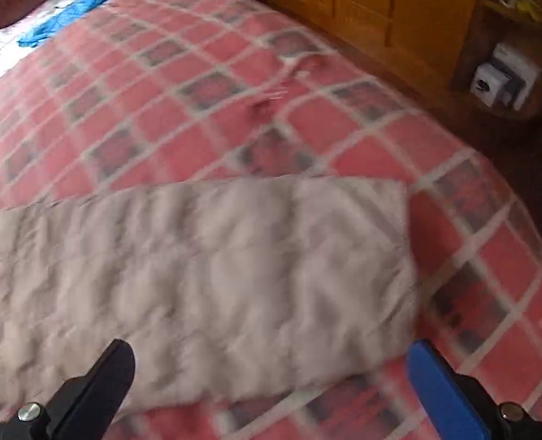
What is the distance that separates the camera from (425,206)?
0.640ft

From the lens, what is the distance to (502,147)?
935mm

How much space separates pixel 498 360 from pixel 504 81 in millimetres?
1045

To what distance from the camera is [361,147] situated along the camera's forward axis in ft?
0.704

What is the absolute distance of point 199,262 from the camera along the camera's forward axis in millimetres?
175

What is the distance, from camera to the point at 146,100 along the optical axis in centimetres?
24.4

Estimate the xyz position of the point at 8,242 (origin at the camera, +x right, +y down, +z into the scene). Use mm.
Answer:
(-215, 12, 214)

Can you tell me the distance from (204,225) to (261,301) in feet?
0.179

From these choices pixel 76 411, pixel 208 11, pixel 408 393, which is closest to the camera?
pixel 76 411

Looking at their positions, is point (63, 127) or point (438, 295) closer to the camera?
point (438, 295)

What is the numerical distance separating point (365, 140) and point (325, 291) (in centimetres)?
11.2

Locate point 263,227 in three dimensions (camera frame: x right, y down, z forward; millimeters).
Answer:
(-4, 4, 179)

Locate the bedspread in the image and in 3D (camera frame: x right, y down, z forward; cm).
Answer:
[325,438], at (2.8, 10.9, 14.0)

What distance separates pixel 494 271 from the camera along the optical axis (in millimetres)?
171

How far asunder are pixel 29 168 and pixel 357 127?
27.8cm

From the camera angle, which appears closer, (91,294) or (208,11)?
(91,294)

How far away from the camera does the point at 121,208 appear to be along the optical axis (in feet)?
0.665

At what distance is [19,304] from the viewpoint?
188mm
